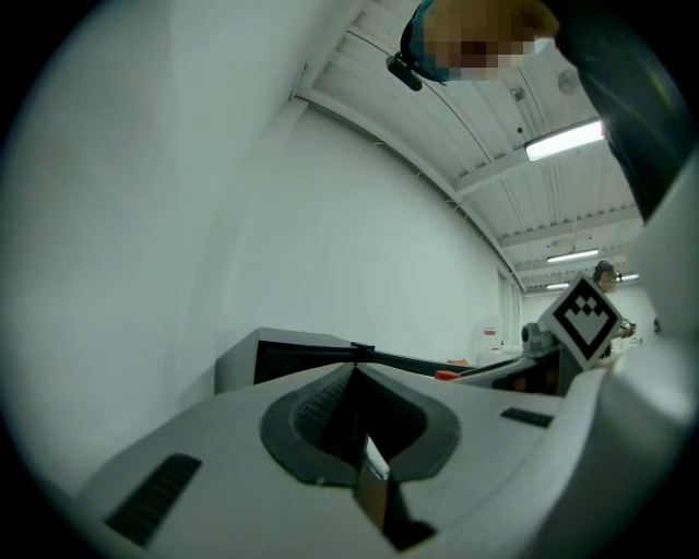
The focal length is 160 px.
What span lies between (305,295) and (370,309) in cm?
40.9

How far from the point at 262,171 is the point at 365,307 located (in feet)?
3.333

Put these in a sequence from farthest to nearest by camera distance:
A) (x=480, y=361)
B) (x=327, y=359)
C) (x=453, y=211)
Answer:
(x=453, y=211)
(x=480, y=361)
(x=327, y=359)

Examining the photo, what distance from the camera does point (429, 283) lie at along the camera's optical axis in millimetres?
1332

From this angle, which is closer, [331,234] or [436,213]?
[331,234]

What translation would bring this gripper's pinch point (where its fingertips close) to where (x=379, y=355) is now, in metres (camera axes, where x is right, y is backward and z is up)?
(0.088, -0.400, -0.201)

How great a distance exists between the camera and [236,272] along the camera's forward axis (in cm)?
66.9

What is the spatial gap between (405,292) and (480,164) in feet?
6.015

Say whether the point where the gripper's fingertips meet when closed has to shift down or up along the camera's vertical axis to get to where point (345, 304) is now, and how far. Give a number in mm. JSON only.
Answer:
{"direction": "down", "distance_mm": 92}

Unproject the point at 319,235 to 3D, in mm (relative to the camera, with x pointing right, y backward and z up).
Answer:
(-179, -926, 250)

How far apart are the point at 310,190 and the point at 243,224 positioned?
1.548 feet

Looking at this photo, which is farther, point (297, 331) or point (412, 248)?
point (412, 248)

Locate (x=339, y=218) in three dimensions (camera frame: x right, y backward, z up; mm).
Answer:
(-72, -1015, 381)

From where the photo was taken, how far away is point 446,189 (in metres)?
1.698

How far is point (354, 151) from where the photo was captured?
123.2 cm

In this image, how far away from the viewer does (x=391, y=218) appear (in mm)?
1253

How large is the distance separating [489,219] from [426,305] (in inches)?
85.11

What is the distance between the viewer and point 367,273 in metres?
1.035

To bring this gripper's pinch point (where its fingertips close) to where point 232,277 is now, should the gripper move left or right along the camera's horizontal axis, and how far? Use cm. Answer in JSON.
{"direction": "left", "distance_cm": 54.3}

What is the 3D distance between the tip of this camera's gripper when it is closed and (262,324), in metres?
0.727

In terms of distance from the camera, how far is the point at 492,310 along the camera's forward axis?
200.8cm

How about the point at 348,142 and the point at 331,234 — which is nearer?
the point at 331,234

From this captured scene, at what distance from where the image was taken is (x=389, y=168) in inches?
55.63

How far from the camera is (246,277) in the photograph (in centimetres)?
69.0

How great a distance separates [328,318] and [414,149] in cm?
193.4

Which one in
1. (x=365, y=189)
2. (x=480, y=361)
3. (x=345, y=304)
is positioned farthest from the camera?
(x=480, y=361)

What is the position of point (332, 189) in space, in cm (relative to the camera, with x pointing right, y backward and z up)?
(-12.1, -103.7, 60.7)
